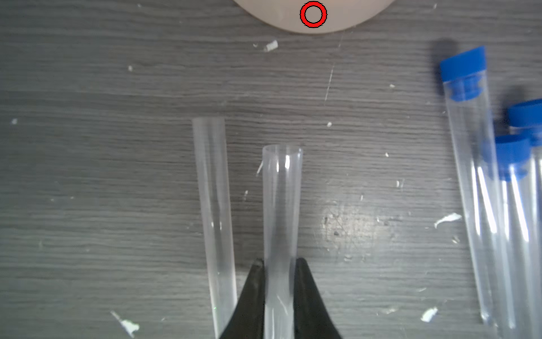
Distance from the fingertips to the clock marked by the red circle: 119 millimetres.
